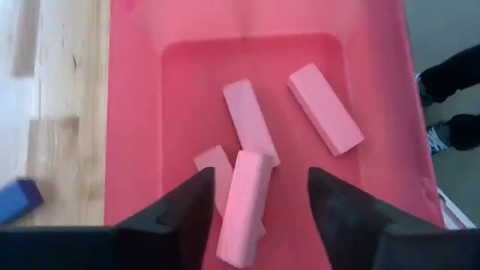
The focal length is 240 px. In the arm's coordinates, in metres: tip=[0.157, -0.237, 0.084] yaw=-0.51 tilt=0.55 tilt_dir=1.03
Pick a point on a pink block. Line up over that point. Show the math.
Pink block: pixel (244, 206)
Going straight down, the gripper lands at: (254, 182)
Error right in the picture ≈ -0.007 m
Error up in the picture ≈ -0.018 m
Picture right, in the arm's axes = (cos(yaw), sin(yaw)) = (cos(-0.51), sin(-0.51)) = (0.873, -0.488)
Picture up, in the arm's axes = (-sin(yaw), cos(yaw)) = (0.488, 0.873)
Move = error right × picture right + error up × picture up = -0.007 × (0.873, -0.488) + (-0.018) × (0.488, 0.873) = (-0.015, -0.012) m
New position = tip + move = (0.157, -0.237) + (-0.015, -0.012) = (0.142, -0.249) m
Distance to move = √((-0.015)² + (-0.012)²) = 0.019 m
Lined up already (within 0.02 m)? 0.019 < 0.02, so yes
